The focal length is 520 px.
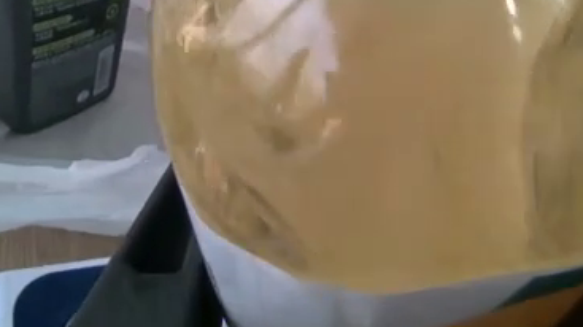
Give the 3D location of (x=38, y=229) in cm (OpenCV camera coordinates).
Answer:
(-11.1, 2.9, 23.8)

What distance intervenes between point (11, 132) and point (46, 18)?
71 mm

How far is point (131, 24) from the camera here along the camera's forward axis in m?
0.338

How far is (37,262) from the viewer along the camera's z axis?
0.229 metres

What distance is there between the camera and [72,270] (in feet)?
0.574

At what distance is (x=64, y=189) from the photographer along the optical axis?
7.67 inches

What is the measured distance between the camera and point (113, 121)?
288mm

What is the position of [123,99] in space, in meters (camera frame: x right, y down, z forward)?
(-0.097, -0.038, 0.304)

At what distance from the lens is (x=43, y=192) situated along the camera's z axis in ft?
0.637

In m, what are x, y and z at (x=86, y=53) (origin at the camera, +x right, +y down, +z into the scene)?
(-0.098, -0.053, 0.253)

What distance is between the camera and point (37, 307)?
0.165 meters

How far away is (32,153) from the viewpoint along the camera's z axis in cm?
25.5

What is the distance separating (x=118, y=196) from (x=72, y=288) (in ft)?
0.138

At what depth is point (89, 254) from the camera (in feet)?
0.781
